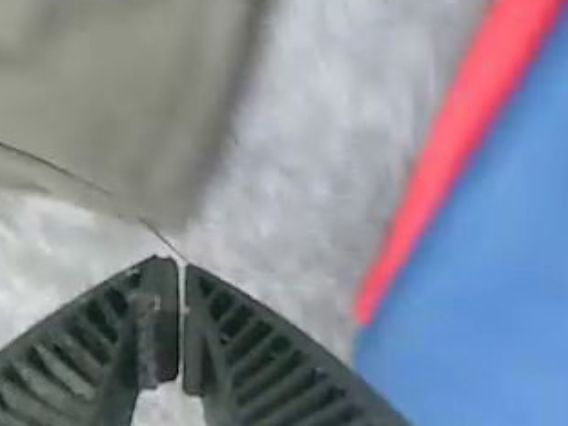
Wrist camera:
Work out how far the surface at (x=20, y=319) is from the camera's viewpoint. (Unit: metres) Roughly 0.237 meters
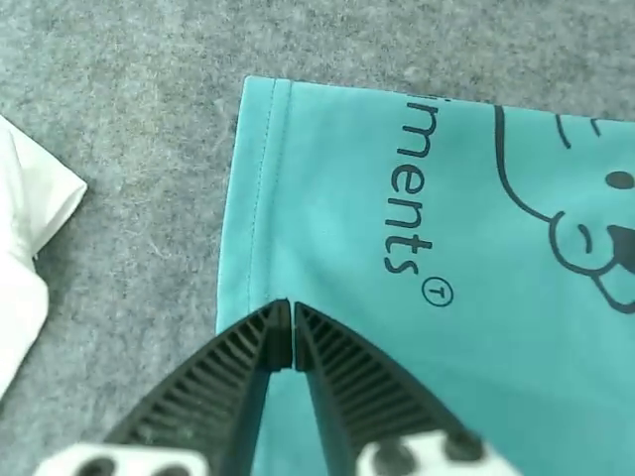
Work out how far the surface at (x=309, y=421) is from the camera's viewpoint. (Unit: metres) Roughly 0.142 meters
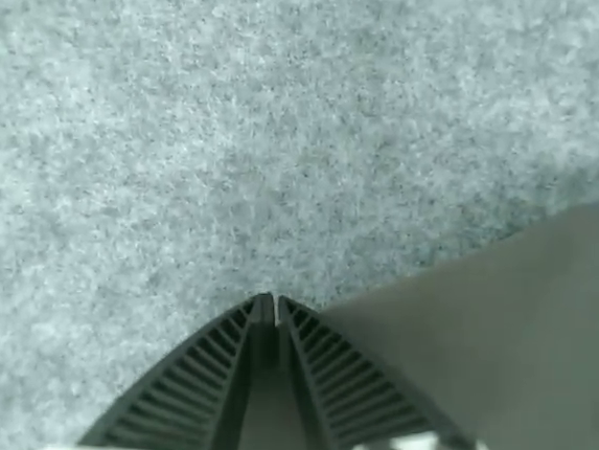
Work out how far the surface at (x=323, y=124) is from the camera's viewpoint. (Unit: metres) Roughly 0.145 meters
